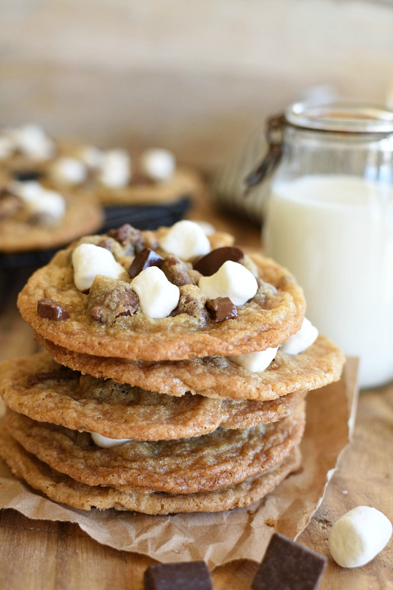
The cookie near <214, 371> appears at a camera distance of 27.0cm.
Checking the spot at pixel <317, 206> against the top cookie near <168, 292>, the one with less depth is the top cookie near <168, 292>.
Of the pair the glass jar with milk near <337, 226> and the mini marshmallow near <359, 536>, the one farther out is the glass jar with milk.
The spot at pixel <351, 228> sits 34.6cm from the camera.
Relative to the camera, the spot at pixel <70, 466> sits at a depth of 27.7cm.
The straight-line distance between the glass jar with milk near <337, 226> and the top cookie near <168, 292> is 10.0cm.
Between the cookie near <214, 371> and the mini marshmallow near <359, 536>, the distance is 6.0cm.
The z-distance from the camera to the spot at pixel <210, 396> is 26.6cm.
